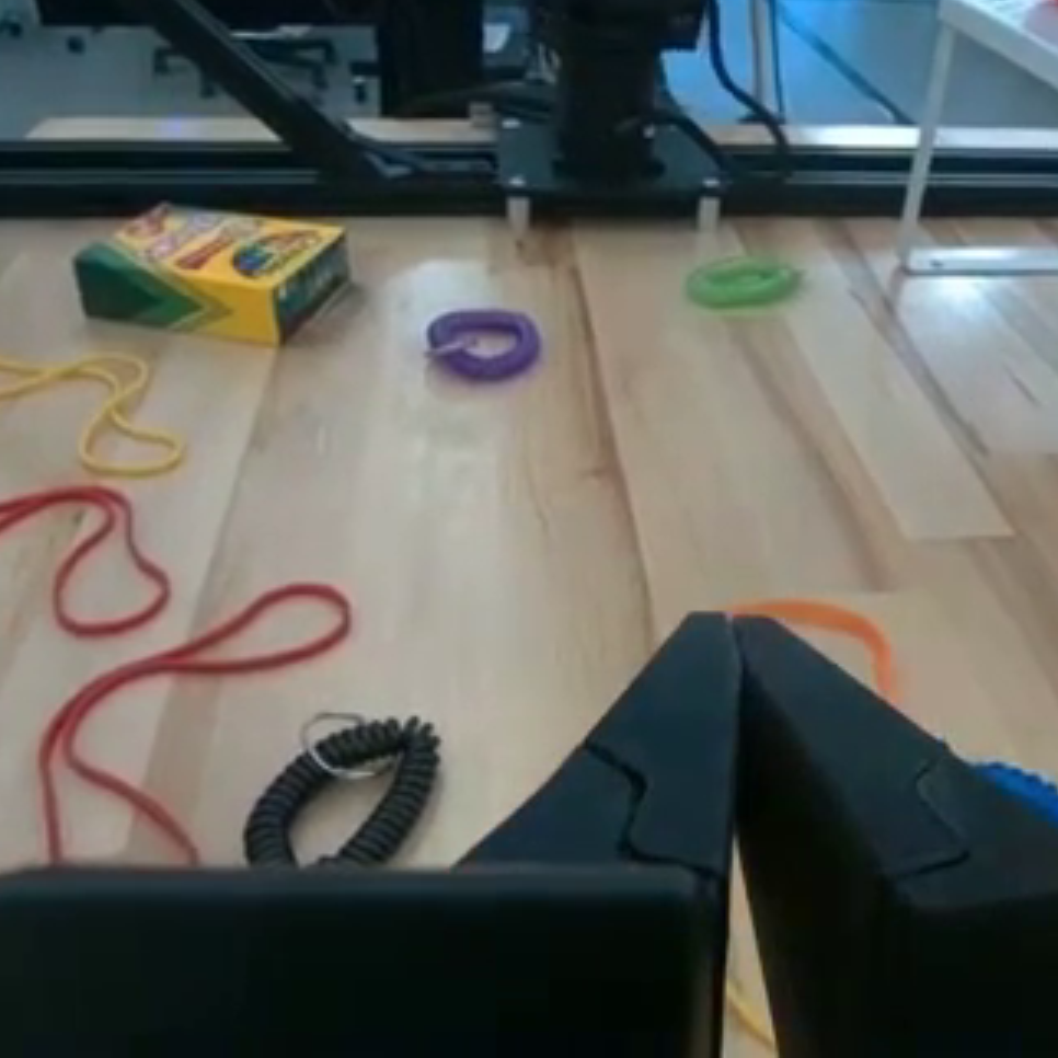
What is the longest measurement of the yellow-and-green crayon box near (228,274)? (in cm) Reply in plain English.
It's about 11.1 cm long.

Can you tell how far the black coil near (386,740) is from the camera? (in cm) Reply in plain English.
That's 27.2 cm.

